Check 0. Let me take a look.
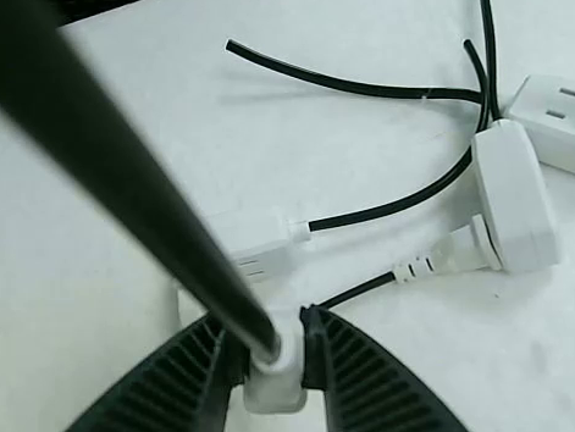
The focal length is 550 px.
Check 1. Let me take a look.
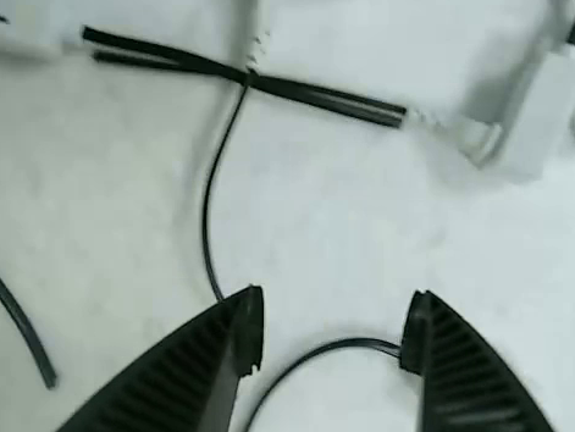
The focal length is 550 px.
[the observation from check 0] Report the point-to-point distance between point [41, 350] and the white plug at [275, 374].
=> 6 inches.
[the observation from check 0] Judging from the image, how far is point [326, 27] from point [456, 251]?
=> 6 inches.
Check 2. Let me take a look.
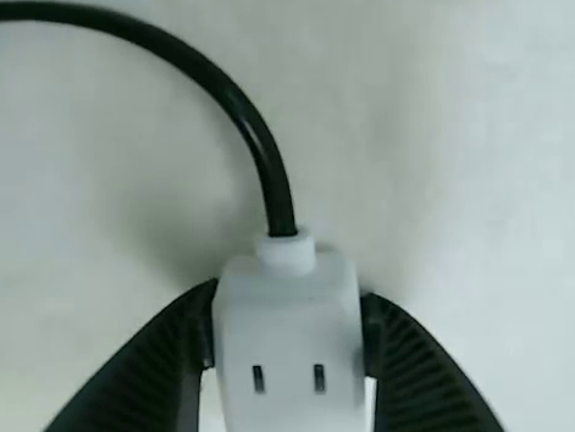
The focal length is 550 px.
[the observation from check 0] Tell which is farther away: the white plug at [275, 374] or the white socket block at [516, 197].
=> The white socket block.
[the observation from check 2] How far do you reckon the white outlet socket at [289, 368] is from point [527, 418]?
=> 3 inches.
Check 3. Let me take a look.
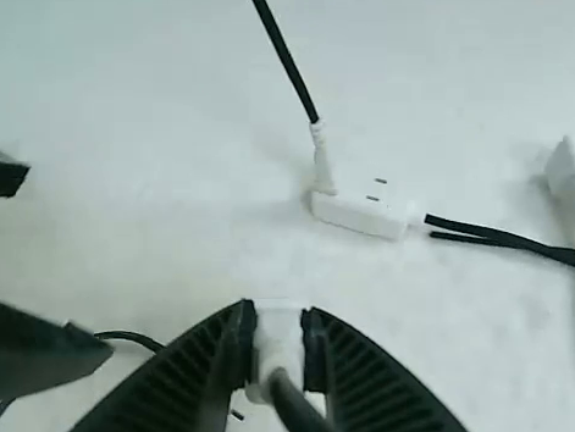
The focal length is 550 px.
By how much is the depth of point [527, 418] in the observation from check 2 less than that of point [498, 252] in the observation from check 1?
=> 3 inches.
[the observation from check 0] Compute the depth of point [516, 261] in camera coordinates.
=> 7 inches.
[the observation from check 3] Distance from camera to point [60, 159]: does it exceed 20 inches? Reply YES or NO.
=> NO.
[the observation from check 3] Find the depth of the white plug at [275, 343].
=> 5 inches.
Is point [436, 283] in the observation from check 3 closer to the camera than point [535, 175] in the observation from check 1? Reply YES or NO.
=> NO.
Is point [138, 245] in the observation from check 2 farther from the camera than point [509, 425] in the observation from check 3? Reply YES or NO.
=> NO.
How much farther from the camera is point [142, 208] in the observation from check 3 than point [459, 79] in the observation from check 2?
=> 8 inches.
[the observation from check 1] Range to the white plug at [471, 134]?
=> 9 inches.
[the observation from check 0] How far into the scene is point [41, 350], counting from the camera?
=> 9 inches.
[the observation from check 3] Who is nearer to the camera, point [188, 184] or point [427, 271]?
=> Point [427, 271].
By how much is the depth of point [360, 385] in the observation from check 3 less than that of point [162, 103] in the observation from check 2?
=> 1 inch.
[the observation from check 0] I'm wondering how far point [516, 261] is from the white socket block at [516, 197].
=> 1 inch.
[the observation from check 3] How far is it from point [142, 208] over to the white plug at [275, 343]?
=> 8 inches.
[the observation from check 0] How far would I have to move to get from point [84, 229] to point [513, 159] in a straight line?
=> 8 inches.
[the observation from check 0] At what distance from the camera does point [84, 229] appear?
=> 10 inches.
